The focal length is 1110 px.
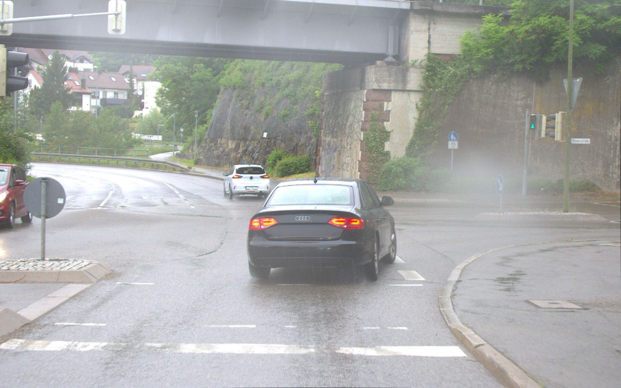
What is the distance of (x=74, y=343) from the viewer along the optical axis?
376 inches

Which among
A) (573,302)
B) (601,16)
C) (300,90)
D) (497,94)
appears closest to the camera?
(573,302)

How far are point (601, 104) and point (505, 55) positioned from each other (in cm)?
474

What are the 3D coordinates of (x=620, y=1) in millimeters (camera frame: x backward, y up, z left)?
(-43910, 7433, -12346)

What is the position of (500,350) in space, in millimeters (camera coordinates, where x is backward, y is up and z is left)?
(-9120, -1316, -1580)

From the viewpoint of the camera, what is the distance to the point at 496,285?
14.3 m

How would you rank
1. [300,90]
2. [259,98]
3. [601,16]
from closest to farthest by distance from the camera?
[601,16] < [300,90] < [259,98]

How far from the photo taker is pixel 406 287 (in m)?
14.6

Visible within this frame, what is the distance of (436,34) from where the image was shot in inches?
1895

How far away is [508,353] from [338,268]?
5.24m

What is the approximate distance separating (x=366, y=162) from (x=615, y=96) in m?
11.2

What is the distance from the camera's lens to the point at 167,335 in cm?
1030

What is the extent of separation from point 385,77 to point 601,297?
34977 mm

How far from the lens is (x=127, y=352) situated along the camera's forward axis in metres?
9.17

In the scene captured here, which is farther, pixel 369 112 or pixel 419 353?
pixel 369 112

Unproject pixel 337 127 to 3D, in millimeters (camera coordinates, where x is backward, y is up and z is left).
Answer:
(-54627, 3042, -1446)

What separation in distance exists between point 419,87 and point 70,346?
39705 mm

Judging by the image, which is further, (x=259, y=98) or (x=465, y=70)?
(x=259, y=98)

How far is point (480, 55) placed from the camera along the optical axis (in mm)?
46126

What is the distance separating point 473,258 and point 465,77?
96.1 feet

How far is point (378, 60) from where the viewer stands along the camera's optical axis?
5221cm

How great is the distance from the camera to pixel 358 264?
1418 centimetres

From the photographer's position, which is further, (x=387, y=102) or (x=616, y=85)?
(x=387, y=102)
